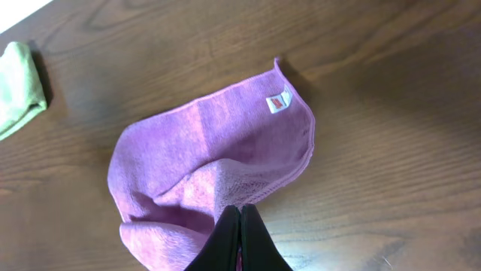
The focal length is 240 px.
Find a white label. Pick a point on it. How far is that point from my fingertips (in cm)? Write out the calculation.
Where the fingertips would meet: at (237, 224), depth ≈ 9.5 cm
White label: at (279, 101), depth ≈ 28.5 cm
Forward = object depth − fingertip depth = 28.5 − 9.5 = 19.0 cm
Right of the fingertips ≈ 4.9 cm
Down from the fingertips ≈ -7.4 cm
Straight-line distance = √(forward² + right² + down²) = √(19.0² + 4.9² + (-7.4)²) = 21.0 cm
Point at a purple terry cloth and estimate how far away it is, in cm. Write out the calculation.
Position in the image: (209, 155)
Edges: (120, 227), (292, 87)
Size in the image = √((292 − 120)² + (227 − 87)²) = 222 px
Real size ≈ 28.0 cm
Distance = focal length × real size ÷ size in the image = 240 × 28.0 ÷ 222 = 30.3 cm
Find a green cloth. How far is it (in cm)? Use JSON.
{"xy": [22, 98], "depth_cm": 41.9}
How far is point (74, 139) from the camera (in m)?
0.401
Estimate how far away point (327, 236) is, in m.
0.251
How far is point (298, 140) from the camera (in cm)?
27.2
